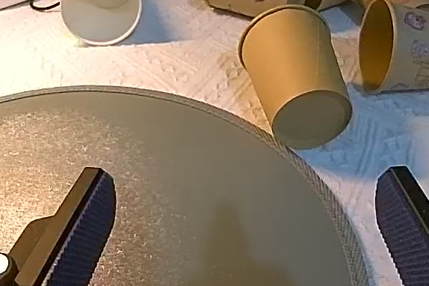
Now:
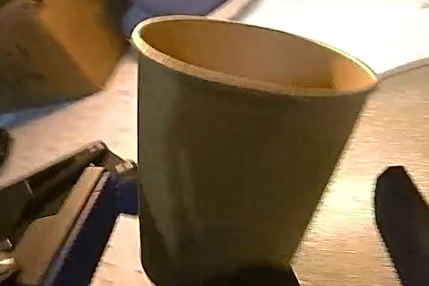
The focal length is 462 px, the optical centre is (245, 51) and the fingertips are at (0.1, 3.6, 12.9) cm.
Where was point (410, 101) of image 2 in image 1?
[43, 120]
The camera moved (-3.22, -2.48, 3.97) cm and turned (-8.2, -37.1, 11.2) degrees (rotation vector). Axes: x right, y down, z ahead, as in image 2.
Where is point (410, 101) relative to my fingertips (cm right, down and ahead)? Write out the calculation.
Match in image 1: (43, 120)
Lens distortion: too large to triangulate
Depth by eye ~ 28.6 cm
Right of the camera ~ 10.8 cm
Down from the camera ~ 3.2 cm
From the fingertips = (right, down, depth) - fingertips = (10.8, 3.2, 28.6) - (0.1, 3.6, 12.9) = (10.7, -0.4, 15.7) cm
Would the fingertips close on that exact spot? no
